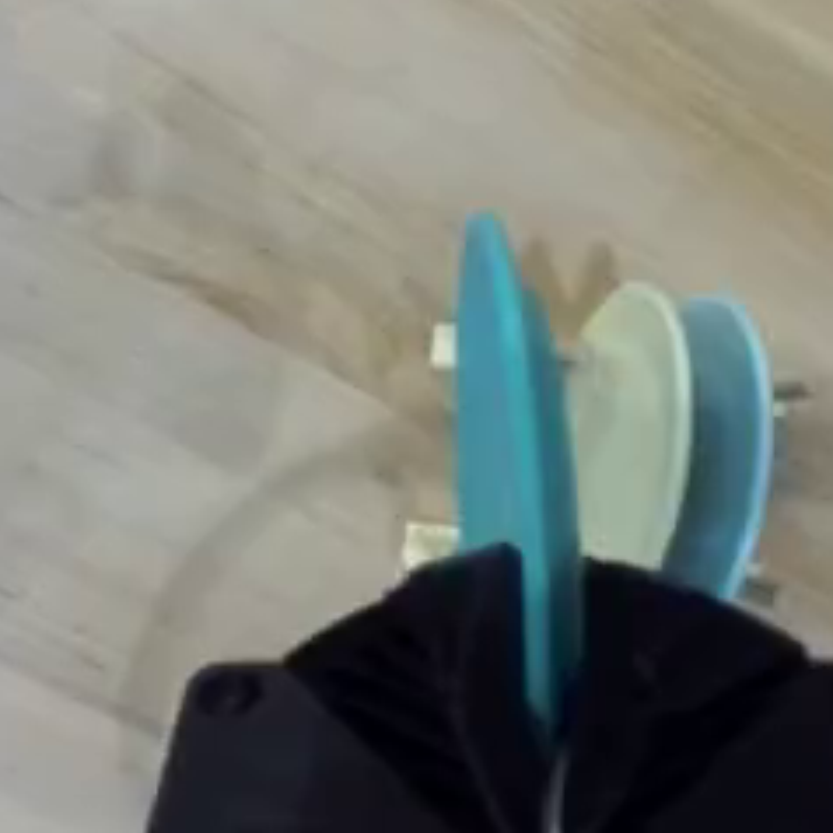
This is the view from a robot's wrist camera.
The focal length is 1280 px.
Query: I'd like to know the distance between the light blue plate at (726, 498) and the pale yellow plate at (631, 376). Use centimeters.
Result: Around 5.1 centimetres
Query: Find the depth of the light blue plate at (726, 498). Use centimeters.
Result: Around 35.0 centimetres
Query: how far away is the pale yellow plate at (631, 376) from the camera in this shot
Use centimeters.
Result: Around 37.7 centimetres
